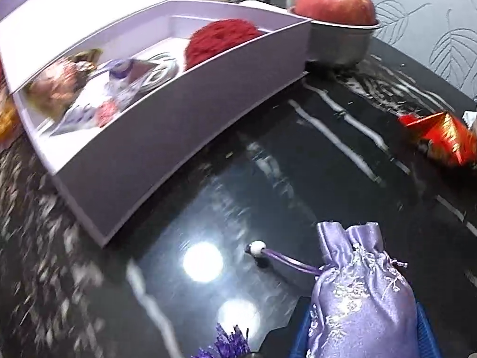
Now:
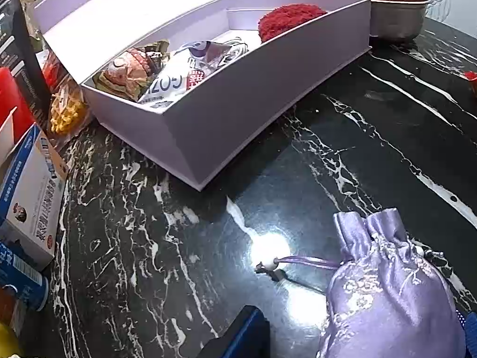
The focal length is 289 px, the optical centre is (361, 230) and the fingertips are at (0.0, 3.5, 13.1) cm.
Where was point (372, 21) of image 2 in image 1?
[310, 45]
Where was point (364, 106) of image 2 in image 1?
[281, 151]
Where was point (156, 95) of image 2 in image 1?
[69, 126]
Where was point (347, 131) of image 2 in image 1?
[257, 183]
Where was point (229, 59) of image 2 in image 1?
[149, 86]
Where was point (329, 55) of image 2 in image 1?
[254, 84]
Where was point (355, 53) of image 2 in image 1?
[285, 81]
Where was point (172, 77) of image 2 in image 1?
[86, 106]
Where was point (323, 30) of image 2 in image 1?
[252, 56]
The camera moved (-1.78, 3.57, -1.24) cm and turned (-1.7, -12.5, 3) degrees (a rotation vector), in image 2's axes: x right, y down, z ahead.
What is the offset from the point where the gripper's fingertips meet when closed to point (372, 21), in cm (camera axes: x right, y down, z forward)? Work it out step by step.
Match in image 1: (310, 45)
Lens distortion: too large to triangulate
Depth by eye ≈ 23.5 cm
Right of the camera ≈ 1.1 cm
Down from the camera ≈ -21.1 cm
Offset = (right, down, depth) - fingertips = (1.1, -21.1, 23.5) - (0.0, 3.5, 13.1) = (1.1, -24.6, 10.4) cm
Is that point where the fingertips would close? no
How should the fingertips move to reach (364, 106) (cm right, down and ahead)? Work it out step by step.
Match in image 1: (281, 151)
Lens distortion: too large to triangulate
Depth by eye ≈ 19.8 cm
Right of the camera ≈ 0.2 cm
Down from the camera ≈ -9.1 cm
Offset = (right, down, depth) - fingertips = (0.2, -9.1, 19.8) - (0.0, 3.5, 13.1) = (0.2, -12.6, 6.7) cm
Is that point where the fingertips would close? no
